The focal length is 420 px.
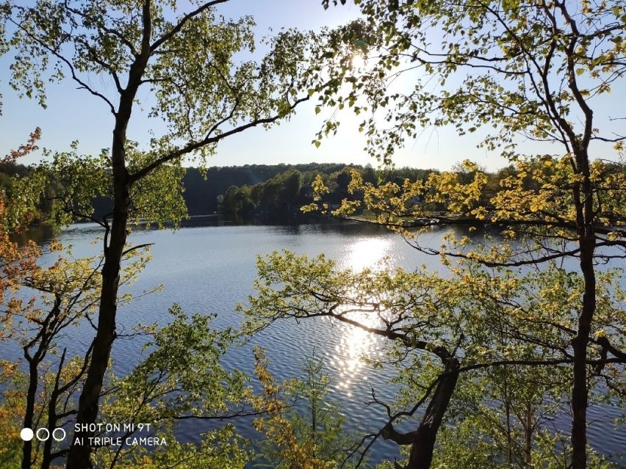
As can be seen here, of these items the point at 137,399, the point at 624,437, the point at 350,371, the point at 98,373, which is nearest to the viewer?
the point at 98,373

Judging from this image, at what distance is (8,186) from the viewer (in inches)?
395

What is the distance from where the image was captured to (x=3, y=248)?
12.8 metres

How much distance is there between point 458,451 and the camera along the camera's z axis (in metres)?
13.7

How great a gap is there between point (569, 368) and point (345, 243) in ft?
176

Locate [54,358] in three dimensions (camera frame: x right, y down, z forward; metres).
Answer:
(-14.48, 6.94, 23.23)

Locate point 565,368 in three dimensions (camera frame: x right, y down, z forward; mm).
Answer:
(6769, 3606, 11148)

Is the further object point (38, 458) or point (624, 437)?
point (624, 437)

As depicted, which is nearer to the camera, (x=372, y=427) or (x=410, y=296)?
(x=410, y=296)

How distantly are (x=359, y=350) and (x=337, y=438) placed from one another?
29.4 ft

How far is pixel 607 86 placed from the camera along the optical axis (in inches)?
228

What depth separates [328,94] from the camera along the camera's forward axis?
4.02 metres

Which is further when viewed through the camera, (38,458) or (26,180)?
(38,458)

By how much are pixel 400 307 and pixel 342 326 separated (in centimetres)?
1773

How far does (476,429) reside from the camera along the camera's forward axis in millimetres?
15445

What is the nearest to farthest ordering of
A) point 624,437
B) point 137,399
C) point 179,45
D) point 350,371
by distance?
point 179,45 < point 137,399 < point 624,437 < point 350,371

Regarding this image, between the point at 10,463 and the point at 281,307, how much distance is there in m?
10.4

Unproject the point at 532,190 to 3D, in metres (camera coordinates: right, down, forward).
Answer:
(3.63, -0.73, 6.88)

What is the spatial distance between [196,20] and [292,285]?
855cm

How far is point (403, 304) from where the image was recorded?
12719 millimetres

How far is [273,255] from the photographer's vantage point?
599 inches

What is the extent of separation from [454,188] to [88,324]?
30.0 metres

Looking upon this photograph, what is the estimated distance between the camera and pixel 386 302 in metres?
12.0
